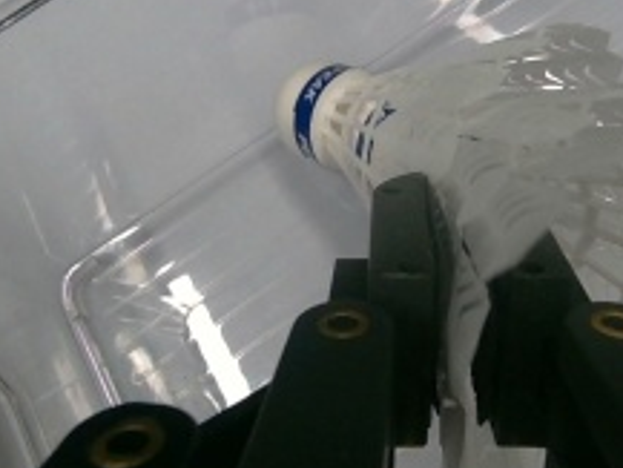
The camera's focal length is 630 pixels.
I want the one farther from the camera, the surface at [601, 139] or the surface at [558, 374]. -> That would be the surface at [601, 139].
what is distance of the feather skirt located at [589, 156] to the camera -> Roughly 137 millimetres.
